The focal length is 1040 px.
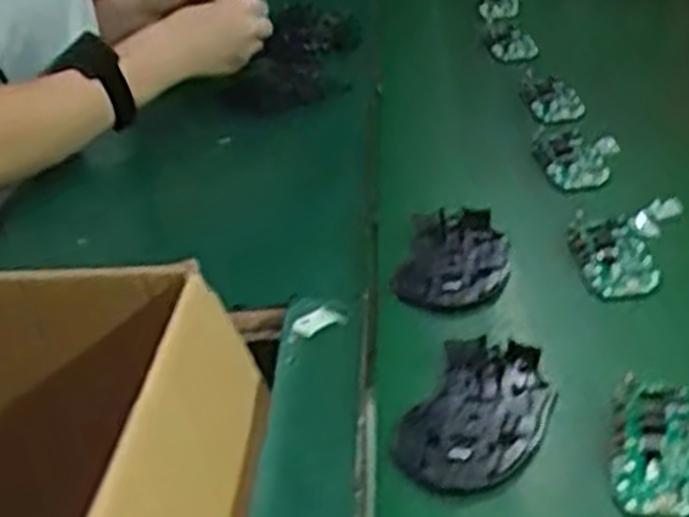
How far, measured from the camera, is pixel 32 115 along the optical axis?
69.6 cm

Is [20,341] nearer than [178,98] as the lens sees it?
Yes

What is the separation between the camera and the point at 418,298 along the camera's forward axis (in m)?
0.640

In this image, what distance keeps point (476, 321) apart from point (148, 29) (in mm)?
327

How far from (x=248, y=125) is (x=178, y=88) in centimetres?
8.9

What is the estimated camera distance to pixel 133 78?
75.0 cm

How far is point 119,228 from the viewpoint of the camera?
0.840m

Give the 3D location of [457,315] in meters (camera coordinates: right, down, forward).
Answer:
(0.068, 0.035, 0.626)

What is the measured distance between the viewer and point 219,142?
0.840 metres

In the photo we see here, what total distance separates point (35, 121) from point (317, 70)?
0.842 ft

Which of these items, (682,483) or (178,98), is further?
(178,98)

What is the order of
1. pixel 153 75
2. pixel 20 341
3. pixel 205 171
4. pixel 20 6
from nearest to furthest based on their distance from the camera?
pixel 20 341, pixel 20 6, pixel 153 75, pixel 205 171

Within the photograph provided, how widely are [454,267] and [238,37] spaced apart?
0.259m

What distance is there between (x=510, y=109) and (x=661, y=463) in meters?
0.448

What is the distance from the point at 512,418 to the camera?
0.541m

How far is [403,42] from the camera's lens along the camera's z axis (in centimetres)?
96.6

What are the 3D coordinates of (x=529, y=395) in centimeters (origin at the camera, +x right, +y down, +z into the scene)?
(9.9, 7.4, 55.2)

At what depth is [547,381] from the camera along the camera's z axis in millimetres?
559

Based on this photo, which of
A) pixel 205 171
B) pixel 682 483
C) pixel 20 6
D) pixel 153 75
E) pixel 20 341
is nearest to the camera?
pixel 682 483

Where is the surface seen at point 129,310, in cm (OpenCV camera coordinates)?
(-11.8, 2.8, 57.9)

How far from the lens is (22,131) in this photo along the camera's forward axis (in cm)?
70.5

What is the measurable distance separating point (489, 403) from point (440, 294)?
10.7cm

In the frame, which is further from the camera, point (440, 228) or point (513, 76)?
point (513, 76)
